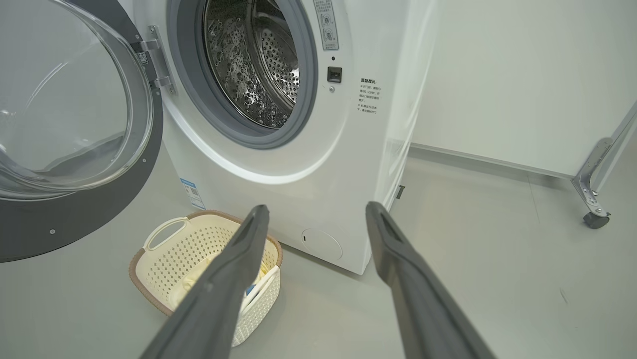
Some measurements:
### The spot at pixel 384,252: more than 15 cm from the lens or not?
No.

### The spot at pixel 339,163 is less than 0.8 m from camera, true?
Yes.

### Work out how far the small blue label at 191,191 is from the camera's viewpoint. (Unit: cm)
74 cm.

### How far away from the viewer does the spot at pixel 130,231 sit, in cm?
75 cm.

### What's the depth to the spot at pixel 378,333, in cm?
50 cm.

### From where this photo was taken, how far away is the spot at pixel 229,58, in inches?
22 in.

